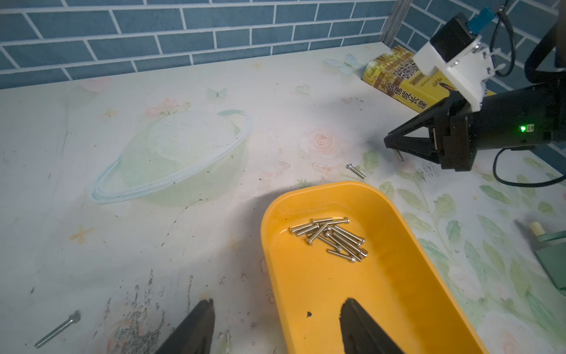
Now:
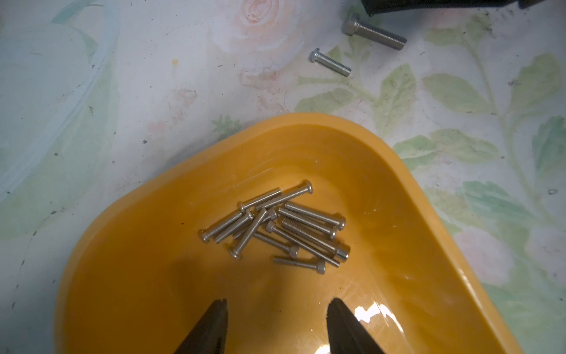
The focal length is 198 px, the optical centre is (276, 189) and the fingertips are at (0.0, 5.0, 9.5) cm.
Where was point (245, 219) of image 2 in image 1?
[315, 227]
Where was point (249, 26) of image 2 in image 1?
[318, 146]
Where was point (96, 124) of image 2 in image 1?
[234, 164]
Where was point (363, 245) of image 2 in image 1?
[373, 253]
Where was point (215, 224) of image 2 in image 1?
[297, 226]
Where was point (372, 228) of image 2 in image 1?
[378, 242]
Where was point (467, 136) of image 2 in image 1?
[418, 218]
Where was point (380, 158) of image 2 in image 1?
[390, 207]
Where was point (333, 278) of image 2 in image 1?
[358, 267]
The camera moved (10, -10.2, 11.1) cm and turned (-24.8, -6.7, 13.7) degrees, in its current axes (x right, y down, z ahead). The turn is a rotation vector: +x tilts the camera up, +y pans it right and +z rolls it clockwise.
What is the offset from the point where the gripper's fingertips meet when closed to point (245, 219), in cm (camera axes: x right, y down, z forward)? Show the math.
Match in image 1: (315, 227)
Lens distortion: small
Corrected for the turn = (315, 227) rotated by (24.8, 6.7, -13.7) degrees = (339, 126)
Disparity in x = 339 - 245 = 94 px
Pixels from centre = 339 - 276 = 63 px
Depth = (focal length * move right - pixels from centre * move ahead) / disparity = (198 * 10 - 63 * 11.1) / 94 = (1980 - 699.3) / 94 = 1280.7 / 94 = 13.6 cm
Right of the camera = (x - centre x) * depth / focal length = (245 - 276) * 13.6 / 198 = -2.1 cm
Down from the camera = (y - centre y) * depth / focal length = (219 - 189) * 13.6 / 198 = 2.1 cm
From the fingertips = (right, down, depth) - fingertips = (-2.1, 2.1, 13.6) - (0.0, 5.0, 9.5) = (-2.1, -2.9, 4.1) cm
Would the fingertips close on that exact spot? no
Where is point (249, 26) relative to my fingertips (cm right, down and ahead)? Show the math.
Match in image 1: (318, 146)
Lens distortion: small
Corrected for the turn = (318, 146) rotated by (24.8, 6.7, -13.7) degrees = (330, 21)
Disparity in x = 330 - 249 = 81 px
Pixels from centre = 330 - 276 = 54 px
Depth = (focal length * move right - pixels from centre * move ahead) / disparity = (198 * 10 - 54 * 11.1) / 81 = (1980 - 599.4) / 81 = 1380.6 / 81 = 17.0 cm
Right of the camera ~ -2.3 cm
Down from the camera ~ -13.0 cm
From the fingertips = (right, down, depth) - fingertips = (-2.3, -13.0, 17.0) - (0.0, 5.0, 9.5) = (-2.3, -18.0, 7.5) cm
Would the fingertips close on that exact spot? no
